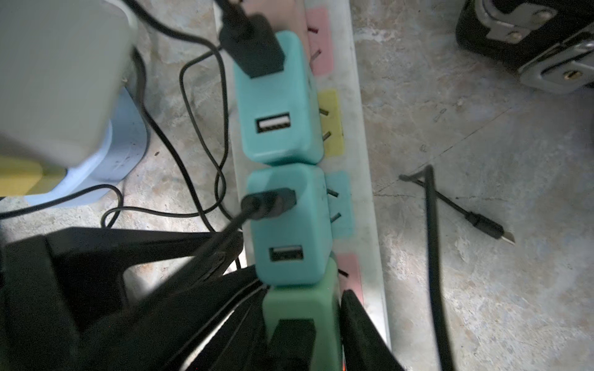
* **claw alignment to the bare plug @ (x=482, y=225) (centimeters; use signs: + is right and up):** 11.0, 0.9
* **the bare plug @ (x=482, y=225) forward distance from tips along the gripper's axis (centimeters):** 4.3
* **tool tip to the green charger @ (x=302, y=307) (centimeters):** 2.4
